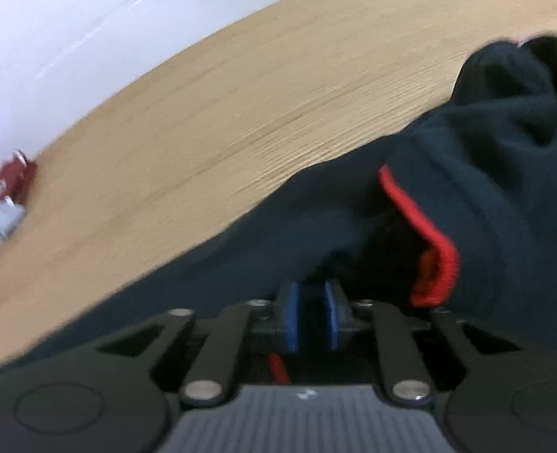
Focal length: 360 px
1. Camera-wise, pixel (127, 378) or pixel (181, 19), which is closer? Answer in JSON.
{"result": "pixel (127, 378)"}
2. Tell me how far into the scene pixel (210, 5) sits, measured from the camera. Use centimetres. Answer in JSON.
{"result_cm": 64.5}
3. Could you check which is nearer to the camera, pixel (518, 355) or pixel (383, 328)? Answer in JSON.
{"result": "pixel (518, 355)"}
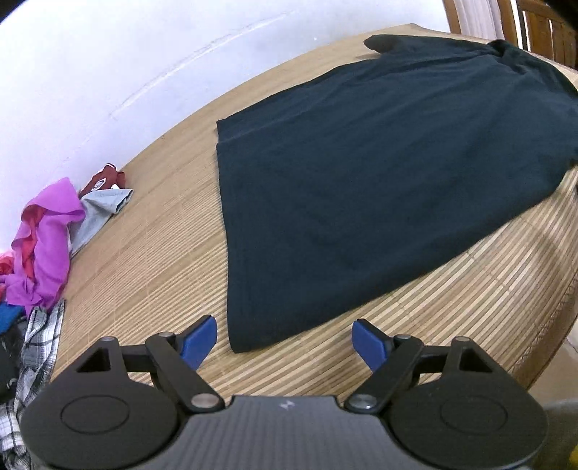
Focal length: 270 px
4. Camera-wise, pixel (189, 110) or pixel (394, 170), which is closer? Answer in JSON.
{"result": "pixel (394, 170)"}
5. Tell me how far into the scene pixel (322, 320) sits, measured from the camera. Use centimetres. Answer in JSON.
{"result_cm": 18.9}
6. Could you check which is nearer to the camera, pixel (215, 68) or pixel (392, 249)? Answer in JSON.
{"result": "pixel (392, 249)"}
